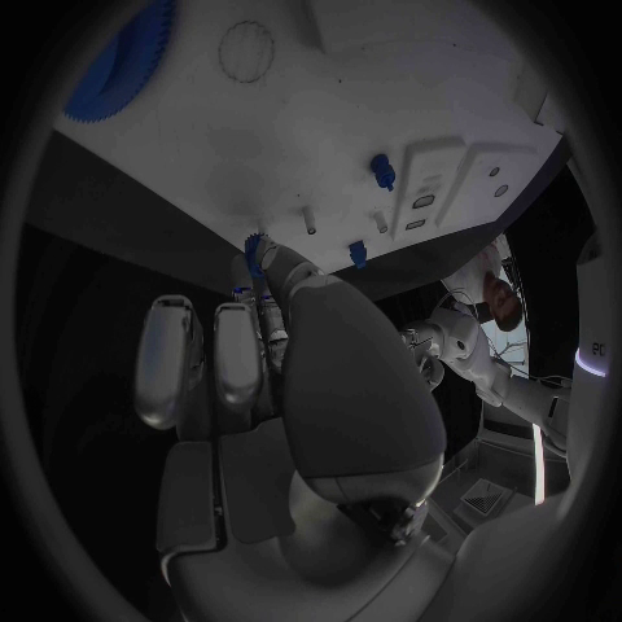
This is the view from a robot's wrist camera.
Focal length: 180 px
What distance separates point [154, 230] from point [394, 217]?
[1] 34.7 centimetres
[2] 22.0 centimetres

[2]

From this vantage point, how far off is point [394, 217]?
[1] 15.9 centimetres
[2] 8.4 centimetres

[1]

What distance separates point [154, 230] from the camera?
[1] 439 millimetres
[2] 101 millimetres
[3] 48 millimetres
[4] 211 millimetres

[2]

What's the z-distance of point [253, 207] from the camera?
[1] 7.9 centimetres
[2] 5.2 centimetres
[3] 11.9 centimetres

[3]

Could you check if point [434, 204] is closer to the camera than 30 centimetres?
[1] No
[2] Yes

[2]

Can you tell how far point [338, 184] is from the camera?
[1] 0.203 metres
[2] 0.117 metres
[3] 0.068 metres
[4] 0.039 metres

[2]

